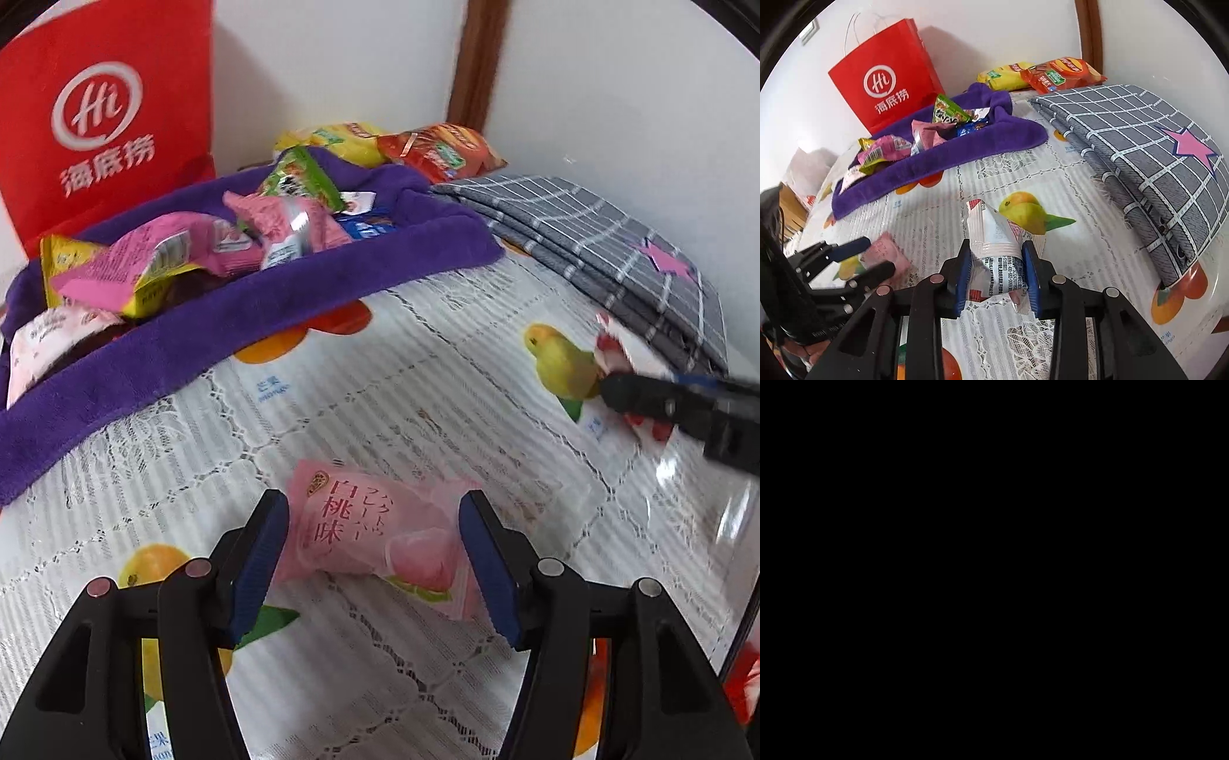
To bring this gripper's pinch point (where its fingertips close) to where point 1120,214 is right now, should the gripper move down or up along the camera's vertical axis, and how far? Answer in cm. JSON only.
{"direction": "up", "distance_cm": 2.2}

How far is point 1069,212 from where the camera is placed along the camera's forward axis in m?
0.16

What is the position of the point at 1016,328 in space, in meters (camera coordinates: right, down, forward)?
(0.014, 0.098, 0.110)

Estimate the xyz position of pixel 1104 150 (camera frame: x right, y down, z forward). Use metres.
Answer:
(0.111, -0.051, 0.159)

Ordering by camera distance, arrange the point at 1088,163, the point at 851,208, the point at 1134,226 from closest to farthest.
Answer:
the point at 1134,226 < the point at 1088,163 < the point at 851,208

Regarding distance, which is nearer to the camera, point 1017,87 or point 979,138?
point 979,138

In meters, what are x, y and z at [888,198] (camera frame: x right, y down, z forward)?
(-0.164, -0.001, 0.236)

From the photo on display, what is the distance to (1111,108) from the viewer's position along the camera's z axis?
0.720 ft

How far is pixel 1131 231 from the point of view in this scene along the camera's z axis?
12.9cm

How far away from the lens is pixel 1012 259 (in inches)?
3.84

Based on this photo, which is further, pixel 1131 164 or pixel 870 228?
pixel 870 228

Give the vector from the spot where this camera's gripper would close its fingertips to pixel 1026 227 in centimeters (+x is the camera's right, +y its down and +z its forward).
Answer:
(2.5, -1.1, 3.2)

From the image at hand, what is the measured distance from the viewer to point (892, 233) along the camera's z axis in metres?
0.20

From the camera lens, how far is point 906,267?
16.1cm

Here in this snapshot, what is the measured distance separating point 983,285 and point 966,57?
1.787 ft

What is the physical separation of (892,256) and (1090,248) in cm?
19.8

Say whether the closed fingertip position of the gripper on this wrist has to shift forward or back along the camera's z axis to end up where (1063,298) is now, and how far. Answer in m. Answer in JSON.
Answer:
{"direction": "back", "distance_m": 0.068}

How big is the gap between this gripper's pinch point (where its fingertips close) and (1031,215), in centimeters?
5.4

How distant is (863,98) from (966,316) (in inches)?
19.22

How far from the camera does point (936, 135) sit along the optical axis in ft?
0.77

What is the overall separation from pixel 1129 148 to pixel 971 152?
0.635 ft

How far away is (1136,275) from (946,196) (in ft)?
0.70

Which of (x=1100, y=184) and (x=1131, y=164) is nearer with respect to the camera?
(x=1131, y=164)

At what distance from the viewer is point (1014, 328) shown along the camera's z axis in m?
0.11

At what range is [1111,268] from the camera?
11.8cm

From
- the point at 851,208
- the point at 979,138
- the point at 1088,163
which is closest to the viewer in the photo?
the point at 1088,163

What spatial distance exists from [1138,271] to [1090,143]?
0.15 metres
